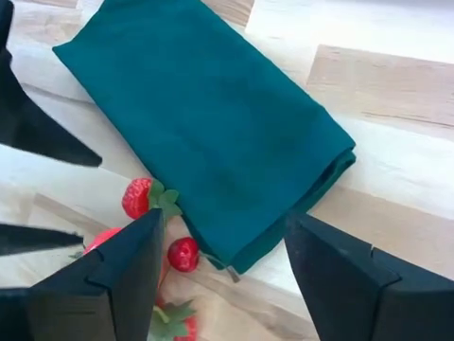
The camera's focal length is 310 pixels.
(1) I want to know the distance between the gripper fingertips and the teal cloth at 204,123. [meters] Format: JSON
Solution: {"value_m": 0.124}
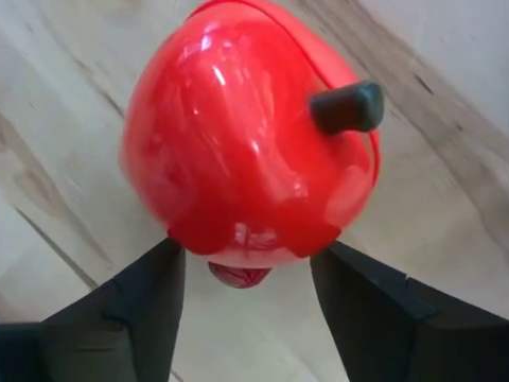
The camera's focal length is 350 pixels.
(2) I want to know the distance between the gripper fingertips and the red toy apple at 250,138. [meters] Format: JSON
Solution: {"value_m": 0.058}
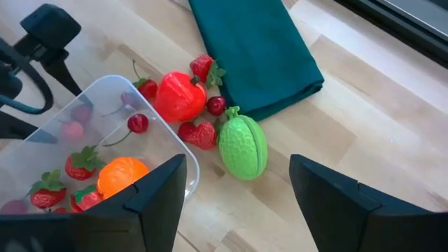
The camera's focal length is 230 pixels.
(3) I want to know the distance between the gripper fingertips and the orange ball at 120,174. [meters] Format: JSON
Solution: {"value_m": 0.166}
